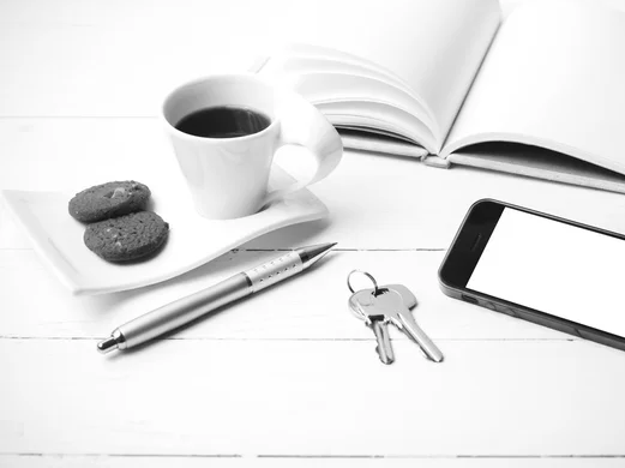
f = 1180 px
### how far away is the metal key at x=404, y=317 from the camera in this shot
58.4 cm

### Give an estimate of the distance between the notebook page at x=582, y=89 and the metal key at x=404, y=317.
19.6 cm

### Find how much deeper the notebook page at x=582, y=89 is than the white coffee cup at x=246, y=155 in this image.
9.9 cm

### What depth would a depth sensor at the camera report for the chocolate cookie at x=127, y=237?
59.0 cm

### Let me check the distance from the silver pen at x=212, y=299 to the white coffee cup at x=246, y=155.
7.4 cm

